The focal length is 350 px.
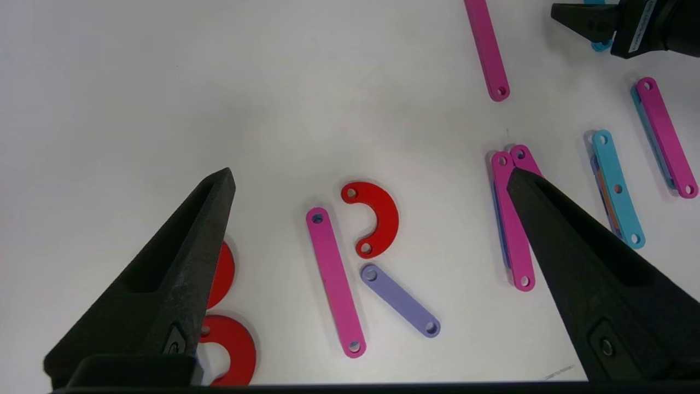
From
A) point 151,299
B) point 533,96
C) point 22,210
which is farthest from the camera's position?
point 533,96

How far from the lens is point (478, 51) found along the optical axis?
348 mm

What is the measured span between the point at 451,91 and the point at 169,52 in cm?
26.3

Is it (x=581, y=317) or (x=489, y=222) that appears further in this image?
(x=489, y=222)

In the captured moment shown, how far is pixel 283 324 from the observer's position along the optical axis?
11.87 inches

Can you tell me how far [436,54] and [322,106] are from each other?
0.410ft

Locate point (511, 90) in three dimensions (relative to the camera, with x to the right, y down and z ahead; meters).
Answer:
(0.164, -0.103, 0.348)

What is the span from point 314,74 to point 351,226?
0.144 m

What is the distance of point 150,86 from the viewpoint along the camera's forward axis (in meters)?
0.309

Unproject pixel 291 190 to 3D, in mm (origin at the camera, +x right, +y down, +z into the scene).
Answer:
(-48, -3, 313)

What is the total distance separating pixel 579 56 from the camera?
36.2 cm

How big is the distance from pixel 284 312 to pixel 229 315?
46mm

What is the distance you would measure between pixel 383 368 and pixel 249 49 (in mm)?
310

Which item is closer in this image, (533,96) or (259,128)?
(259,128)

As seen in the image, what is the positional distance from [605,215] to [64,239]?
1.619 ft

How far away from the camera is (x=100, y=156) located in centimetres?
29.9

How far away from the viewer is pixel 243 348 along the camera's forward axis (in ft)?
0.955

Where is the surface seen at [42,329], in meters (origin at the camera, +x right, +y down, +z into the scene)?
(-0.243, 0.108, 0.280)

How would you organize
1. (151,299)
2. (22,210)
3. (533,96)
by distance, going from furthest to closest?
(533,96) > (22,210) > (151,299)

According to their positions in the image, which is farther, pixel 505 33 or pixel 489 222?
pixel 505 33

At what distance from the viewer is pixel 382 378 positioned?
305 mm

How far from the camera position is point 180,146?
0.306m

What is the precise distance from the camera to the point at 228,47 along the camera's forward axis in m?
0.321
